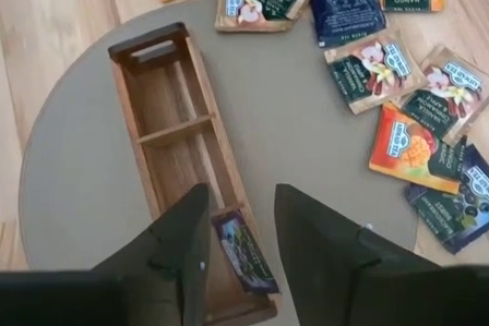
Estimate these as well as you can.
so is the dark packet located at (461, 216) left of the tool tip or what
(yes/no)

No

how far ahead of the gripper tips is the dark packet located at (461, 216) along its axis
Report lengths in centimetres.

Roughly 15.7 cm

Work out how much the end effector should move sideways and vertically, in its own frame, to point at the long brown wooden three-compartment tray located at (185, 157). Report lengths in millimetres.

Left: 37 mm, down: 79 mm

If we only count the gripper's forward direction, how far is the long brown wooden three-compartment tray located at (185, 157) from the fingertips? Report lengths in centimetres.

Roughly 21.1 cm

